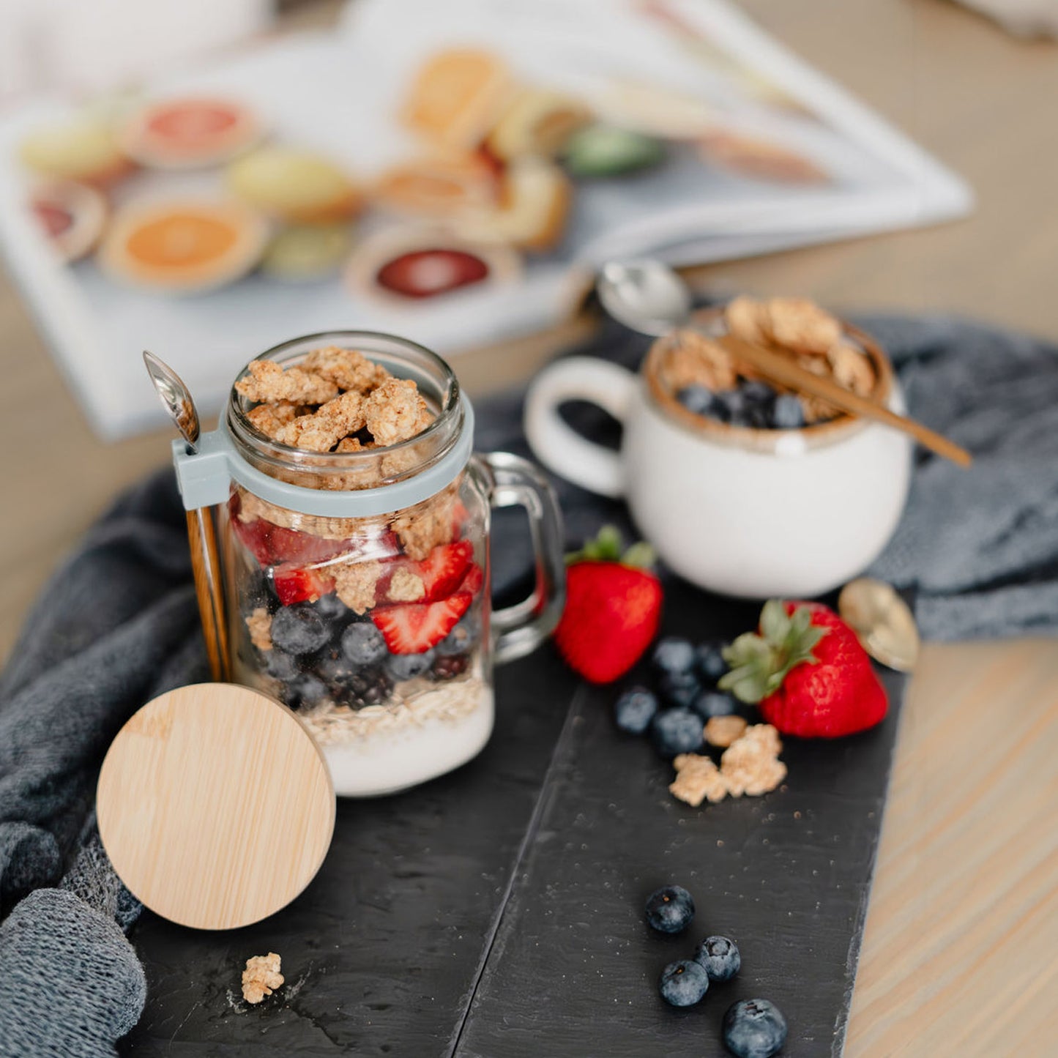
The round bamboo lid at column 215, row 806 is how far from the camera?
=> 52.4 cm
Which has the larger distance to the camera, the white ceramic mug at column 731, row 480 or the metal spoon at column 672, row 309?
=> the metal spoon
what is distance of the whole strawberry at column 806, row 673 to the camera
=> 57.7 cm
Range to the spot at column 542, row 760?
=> 58.6 cm
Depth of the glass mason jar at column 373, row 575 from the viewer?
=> 52.3 cm
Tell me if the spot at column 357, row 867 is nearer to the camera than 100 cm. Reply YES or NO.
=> YES
